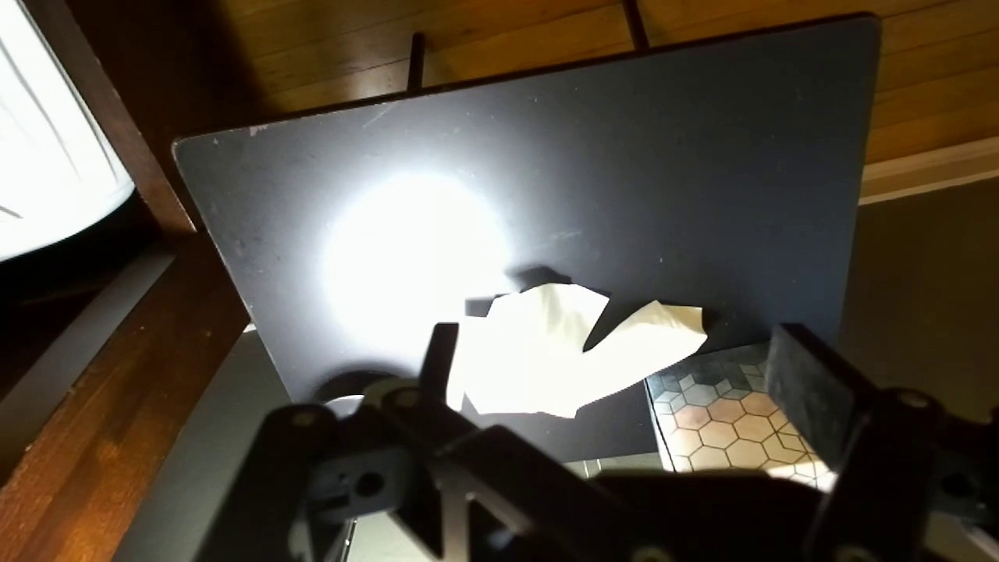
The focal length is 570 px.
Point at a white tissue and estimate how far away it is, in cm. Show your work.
Location: (525, 371)
Edges: (574, 416), (580, 286)
Span in pixels = sqrt((580 - 574)^2 + (416 - 286)^2) = 130 px
Actual span: about 11.1 cm
Distance from the camera = focal length * actual span / span in pixels = 570 * 11.1 / 130 = 48.7 cm
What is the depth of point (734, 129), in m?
0.387
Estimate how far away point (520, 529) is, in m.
0.080
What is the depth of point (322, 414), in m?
0.109
